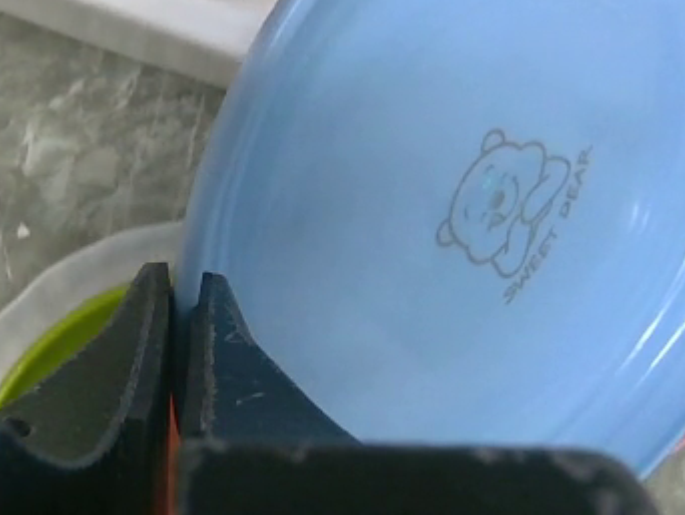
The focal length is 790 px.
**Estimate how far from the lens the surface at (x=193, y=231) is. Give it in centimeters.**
13.2 cm

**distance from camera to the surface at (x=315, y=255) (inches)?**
6.6 in

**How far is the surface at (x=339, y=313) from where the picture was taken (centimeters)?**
17.8 cm

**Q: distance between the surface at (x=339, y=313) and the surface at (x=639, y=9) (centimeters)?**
10.1 cm

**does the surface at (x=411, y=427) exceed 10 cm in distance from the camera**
Yes

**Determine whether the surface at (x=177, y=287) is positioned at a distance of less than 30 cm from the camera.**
Yes

